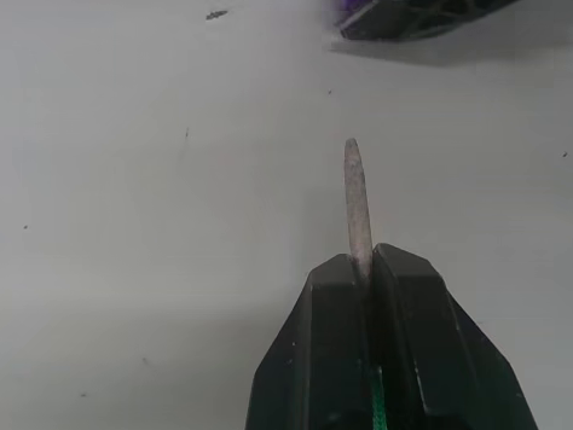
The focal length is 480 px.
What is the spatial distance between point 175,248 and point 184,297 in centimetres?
1.4

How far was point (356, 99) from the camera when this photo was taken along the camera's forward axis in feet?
0.473

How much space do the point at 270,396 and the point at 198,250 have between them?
71 millimetres

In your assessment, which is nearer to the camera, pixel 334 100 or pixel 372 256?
pixel 372 256

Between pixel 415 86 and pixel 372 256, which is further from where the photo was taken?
pixel 415 86

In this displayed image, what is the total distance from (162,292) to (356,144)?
64mm

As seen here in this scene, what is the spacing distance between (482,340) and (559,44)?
123mm

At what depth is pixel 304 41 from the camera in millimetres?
153

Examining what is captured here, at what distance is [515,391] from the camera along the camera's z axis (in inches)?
2.33

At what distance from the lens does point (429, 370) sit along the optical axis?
60mm

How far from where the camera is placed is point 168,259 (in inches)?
5.10

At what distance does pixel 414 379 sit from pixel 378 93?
0.342 ft

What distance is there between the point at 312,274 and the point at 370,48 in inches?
3.78

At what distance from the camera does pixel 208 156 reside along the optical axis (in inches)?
5.52

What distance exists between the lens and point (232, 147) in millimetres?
141

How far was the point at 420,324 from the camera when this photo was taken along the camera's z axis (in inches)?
2.58

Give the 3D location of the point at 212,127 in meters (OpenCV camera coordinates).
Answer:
(-0.022, -0.026, 0.144)

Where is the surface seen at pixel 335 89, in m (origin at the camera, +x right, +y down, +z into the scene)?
(0.015, -0.038, 0.146)

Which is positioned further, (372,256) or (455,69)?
(455,69)

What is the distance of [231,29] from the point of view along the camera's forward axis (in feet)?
0.512

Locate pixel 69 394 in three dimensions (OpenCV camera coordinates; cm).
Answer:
(-5.3, 4.4, 11.8)
